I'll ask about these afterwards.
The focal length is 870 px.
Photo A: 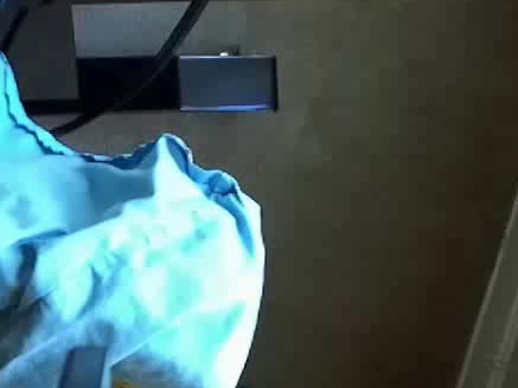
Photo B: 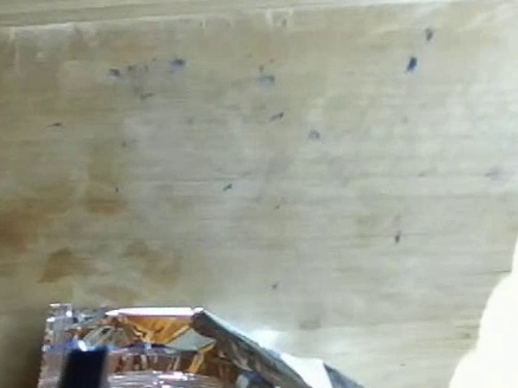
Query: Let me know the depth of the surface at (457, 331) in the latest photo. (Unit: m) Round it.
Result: 0.4 m
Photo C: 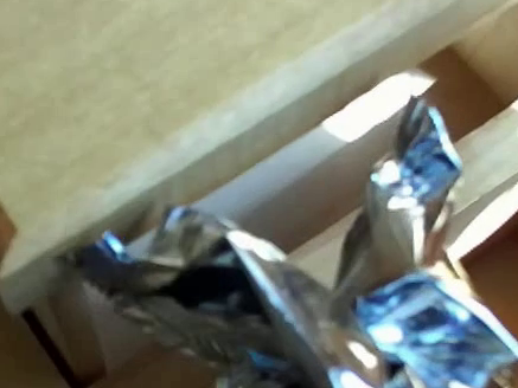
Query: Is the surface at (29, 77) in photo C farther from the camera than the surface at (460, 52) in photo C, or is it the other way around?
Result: The surface at (460, 52) in photo C
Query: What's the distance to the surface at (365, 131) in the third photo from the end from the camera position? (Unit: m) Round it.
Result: 1.3 m
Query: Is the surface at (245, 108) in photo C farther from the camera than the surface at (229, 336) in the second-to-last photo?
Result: No
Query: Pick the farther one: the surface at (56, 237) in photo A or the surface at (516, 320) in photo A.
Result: The surface at (516, 320) in photo A
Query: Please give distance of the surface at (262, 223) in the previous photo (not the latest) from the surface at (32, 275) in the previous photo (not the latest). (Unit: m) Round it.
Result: 0.1 m
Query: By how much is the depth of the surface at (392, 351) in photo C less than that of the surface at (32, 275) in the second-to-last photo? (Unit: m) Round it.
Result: 0.2 m
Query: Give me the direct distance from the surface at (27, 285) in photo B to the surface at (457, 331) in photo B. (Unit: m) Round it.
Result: 0.2 m
